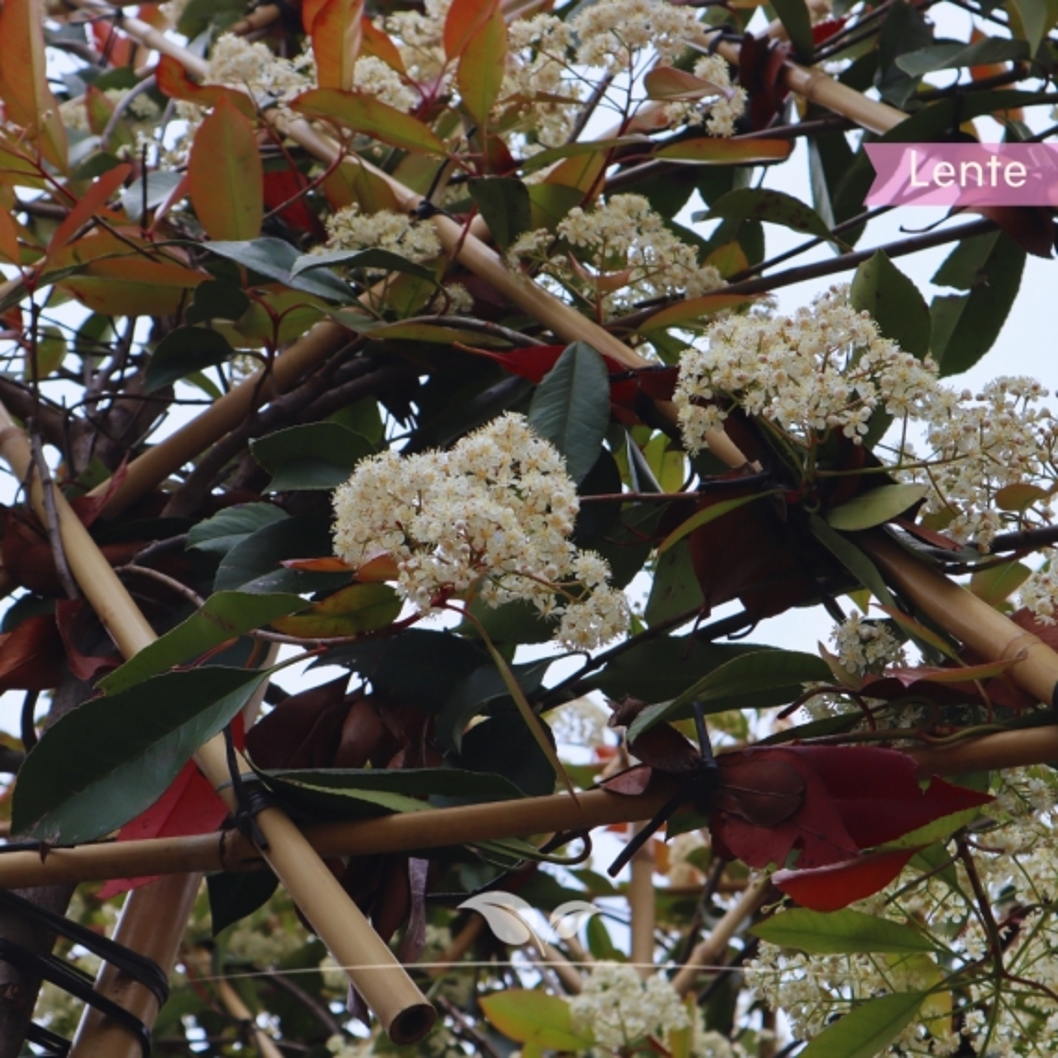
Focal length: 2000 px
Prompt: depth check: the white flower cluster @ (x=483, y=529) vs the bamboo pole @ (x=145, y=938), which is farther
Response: bamboo pole

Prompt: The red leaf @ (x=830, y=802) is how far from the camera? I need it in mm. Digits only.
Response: 795

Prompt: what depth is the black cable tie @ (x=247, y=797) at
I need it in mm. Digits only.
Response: 804

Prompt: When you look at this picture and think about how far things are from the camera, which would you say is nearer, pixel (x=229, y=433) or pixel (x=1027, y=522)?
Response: pixel (x=1027, y=522)

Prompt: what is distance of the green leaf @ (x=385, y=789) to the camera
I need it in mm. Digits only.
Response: 813

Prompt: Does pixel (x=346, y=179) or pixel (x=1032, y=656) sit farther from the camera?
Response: pixel (x=346, y=179)

